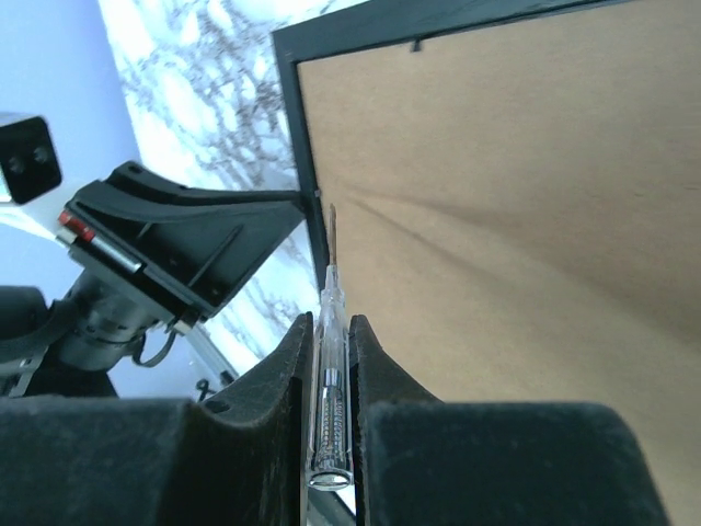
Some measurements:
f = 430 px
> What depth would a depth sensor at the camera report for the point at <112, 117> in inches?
roughly 22.3 inches
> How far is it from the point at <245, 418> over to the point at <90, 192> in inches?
roughly 8.7 inches
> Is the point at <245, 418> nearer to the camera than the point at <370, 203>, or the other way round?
the point at <245, 418>
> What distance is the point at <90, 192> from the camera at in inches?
roughly 9.1 inches
